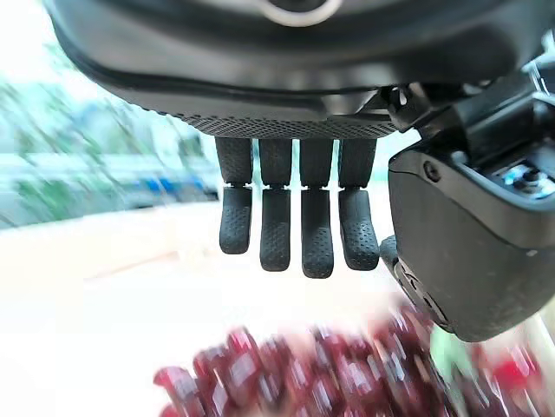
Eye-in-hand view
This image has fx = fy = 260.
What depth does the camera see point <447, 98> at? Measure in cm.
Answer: 5.4 cm or so.
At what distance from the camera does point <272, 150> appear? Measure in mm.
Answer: About 125 mm from the camera.
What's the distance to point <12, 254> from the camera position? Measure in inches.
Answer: Approximately 9.4 in.
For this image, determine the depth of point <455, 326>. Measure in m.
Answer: Around 0.084 m.
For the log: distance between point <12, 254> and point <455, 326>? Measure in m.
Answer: Just about 0.344 m.
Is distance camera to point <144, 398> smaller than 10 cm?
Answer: no
